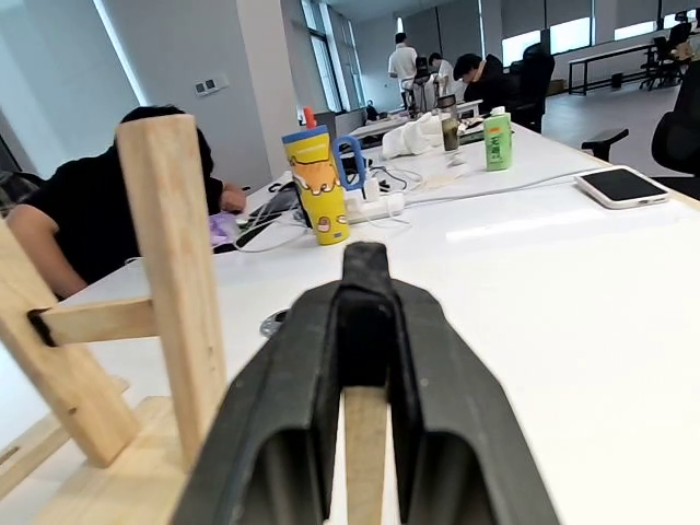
Input: Of the two, pixel 480,257 and the yellow cup at 317,182, which is closest to the camera?
Output: pixel 480,257
Input: Judging by depth only, is the stick at 365,438 nearer to the viewer than the phone at 621,186?
Output: yes
Input: Relative to the camera, is pixel 288,261 farther off than pixel 146,415?
Output: yes
Input: depth from camera for pixel 58,462
(Unit: inches)
Output: 11.6 inches
